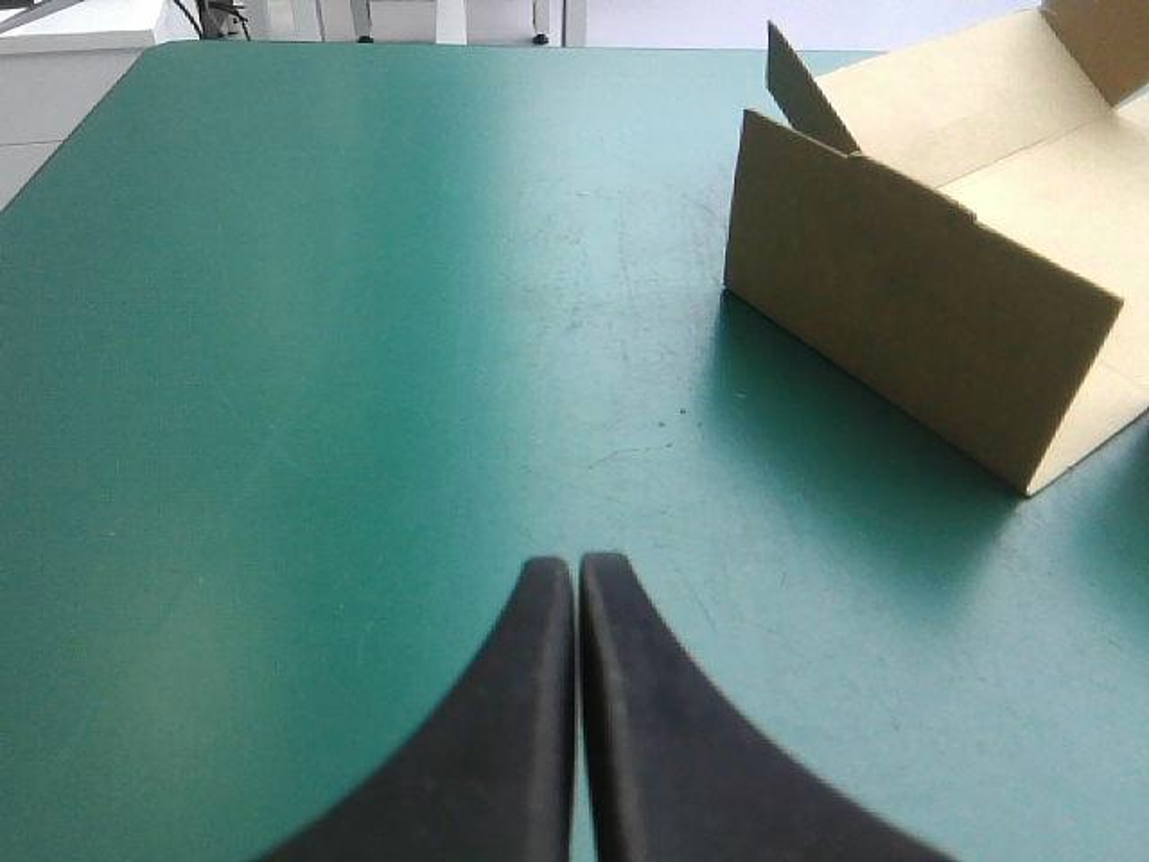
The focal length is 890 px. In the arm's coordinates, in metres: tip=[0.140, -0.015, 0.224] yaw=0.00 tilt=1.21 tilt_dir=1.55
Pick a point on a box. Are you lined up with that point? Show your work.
Box: at (943, 225)
Spot straight below the gripper: below the image
Offset right in the image ≈ 0.146 m
Offset up in the image ≈ 0.222 m
Image right, in the arm's axes = (cos(yaw), sin(yaw)) = (cos(0.00), sin(0.00)) = (1.000, 0.000)
Image up, in the arm's axes = (-sin(yaw), cos(yaw)) = (0.000, 1.000)
Move = offset right · image right + offset up · image up = 0.146 · (1.000, 0.000) + 0.222 · (0.000, 1.000) = (0.146, 0.222) m
Goal = tip + move = (0.140, -0.015) + (0.146, 0.222) = (0.286, 0.207) m
Length of the move = √(0.146² + 0.222²) = 0.266 m
Lined up (within 0.02 m)? 0.266 ≥ 0.02, so no
